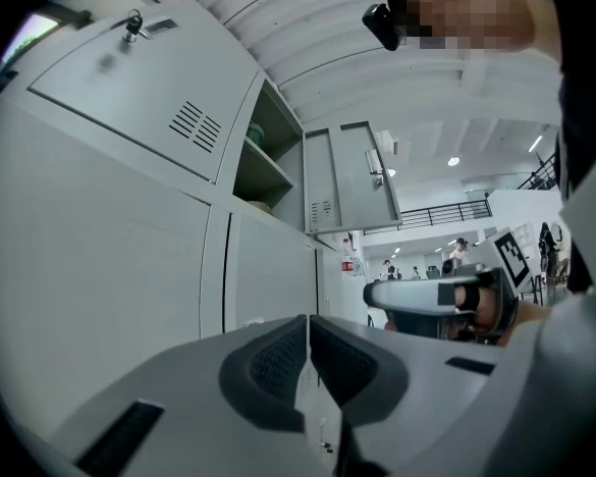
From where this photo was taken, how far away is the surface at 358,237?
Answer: 5731 millimetres
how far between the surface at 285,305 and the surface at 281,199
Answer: 360 millimetres
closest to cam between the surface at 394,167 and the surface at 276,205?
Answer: the surface at 276,205
